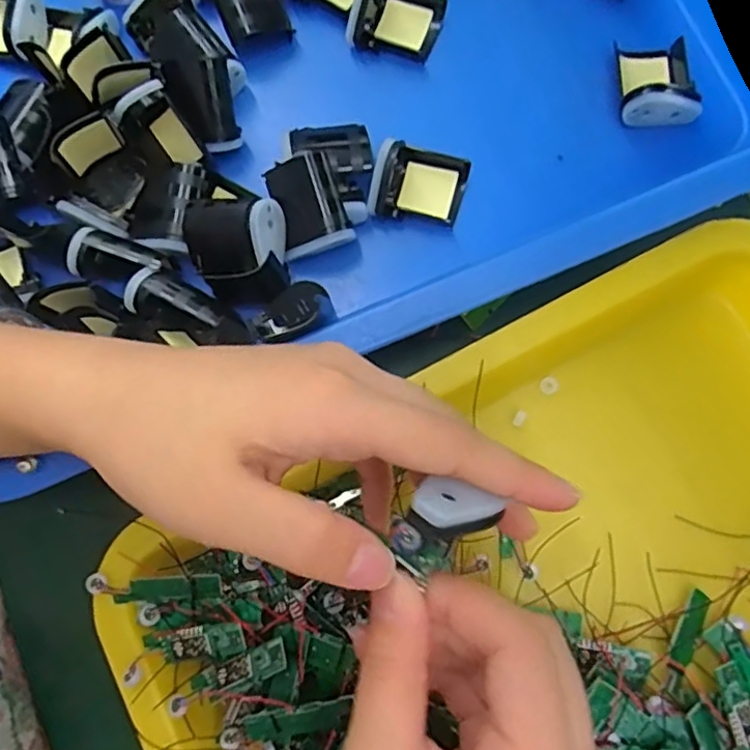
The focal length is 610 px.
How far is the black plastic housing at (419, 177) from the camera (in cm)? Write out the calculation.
Opposite edges: (373, 174), (462, 199)
Real size ≈ 4.4 cm
Size in the image = √((462 - 373)² + (199 - 174)²) = 92 px
Distance from the camera = focal length × real size / size in the image = 610 × 4.4 / 92 = 29.2 cm
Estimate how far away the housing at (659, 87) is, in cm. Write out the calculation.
Opposite edges: (681, 36), (681, 125)
Real size ≈ 4.2 cm
Size in the image = 125 - 36 = 89 px
Distance from the camera = focal length × real size / size in the image = 610 × 4.2 / 89 = 28.8 cm
